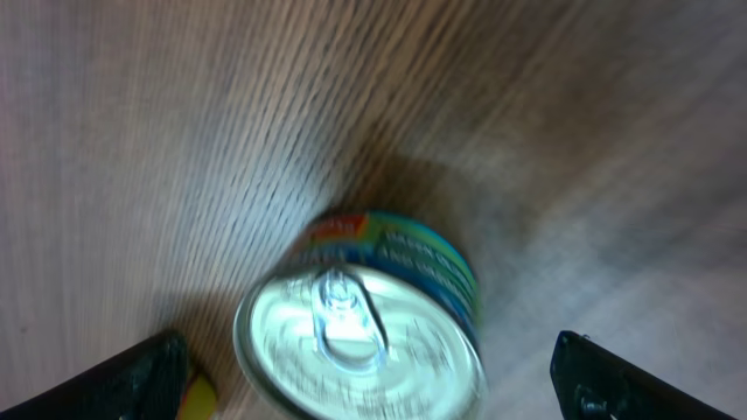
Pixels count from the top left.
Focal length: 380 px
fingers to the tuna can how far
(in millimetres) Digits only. 11
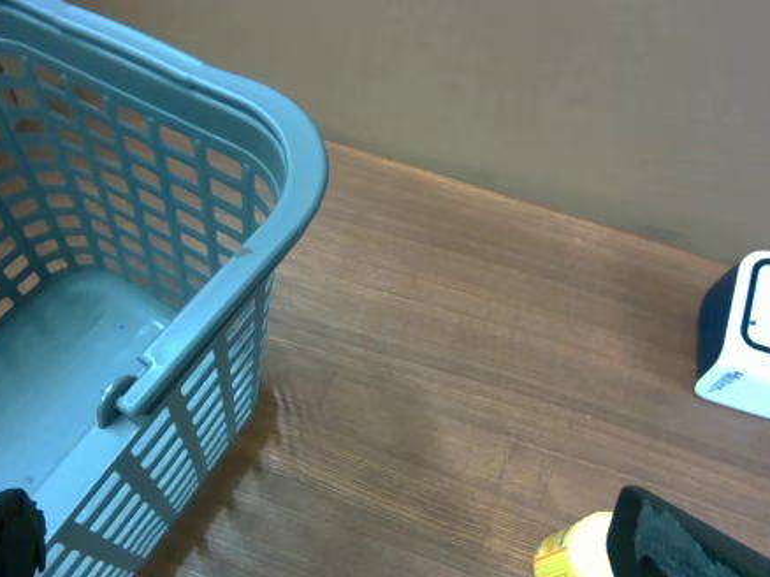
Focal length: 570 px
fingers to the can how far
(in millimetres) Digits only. 354
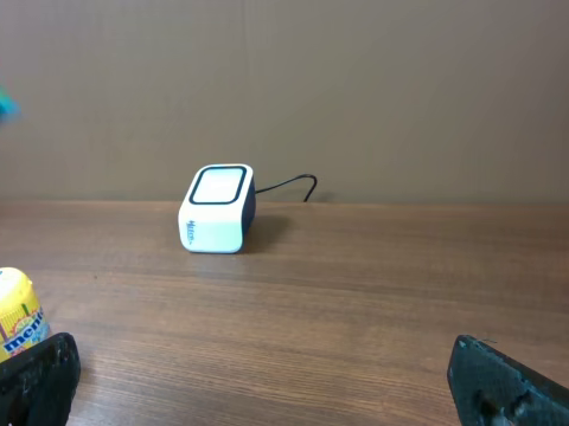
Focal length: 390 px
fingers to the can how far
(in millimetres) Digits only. 317
